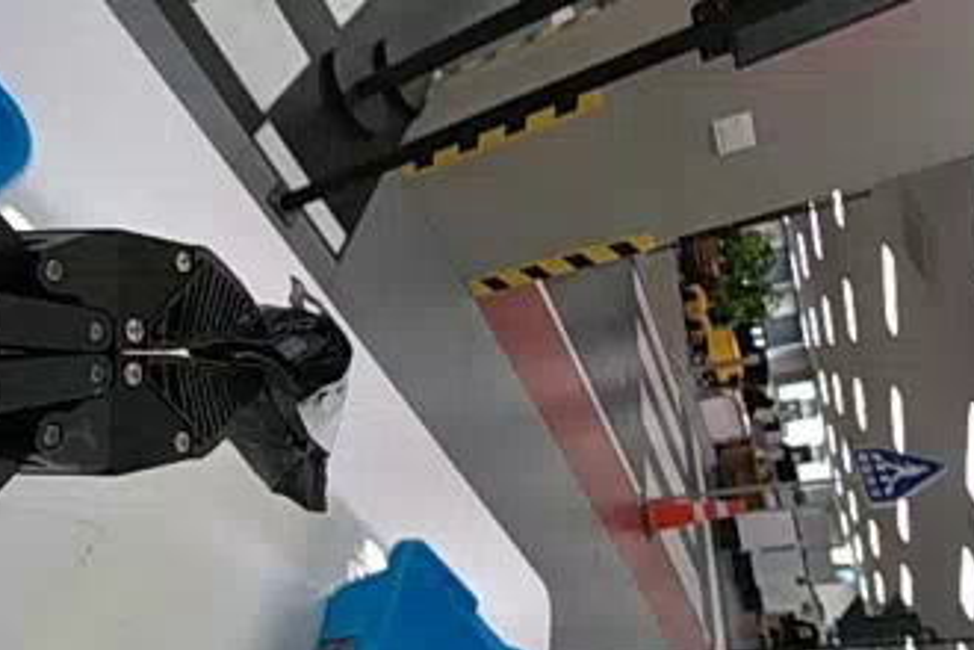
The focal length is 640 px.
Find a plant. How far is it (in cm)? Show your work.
Position in the image: (745, 291)
Opposite edges: (720, 277), (770, 280)
Apparent size = √((770 - 720)² + (280 - 277)²) = 50 px
True size ≈ 69.6 cm
Depth = focal length · true size / apparent size = 640 · 69.6 / 50 = 890.9 cm
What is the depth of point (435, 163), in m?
2.40
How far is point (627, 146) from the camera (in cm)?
223.4
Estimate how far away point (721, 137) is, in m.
2.15
